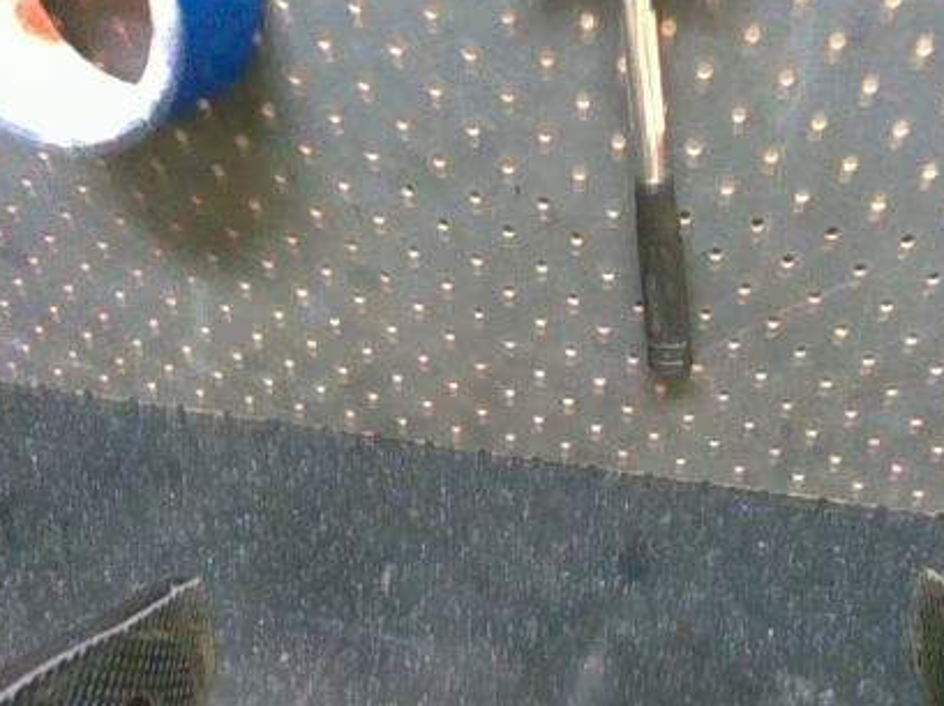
Query: Along the approach axis only, how far from the fingertips to the hammer seen at (647,167) (centimetres)?
Result: 18.0 cm
Query: How far forward until the jaws are level with the tape roll seen at (70,17) (centimetres)?
Result: 21.4 cm
Query: Calculate the gripper-frame translation, excluding approach, that aligns the gripper with the tape roll seen at (70,17). Answer in centimetres.
Result: left 17.8 cm / up 5.4 cm
Query: What's the left-right and up-down distance between where the gripper is pointing and the hammer seen at (647,167) (centimetres)?
Result: right 2.5 cm / up 1.0 cm
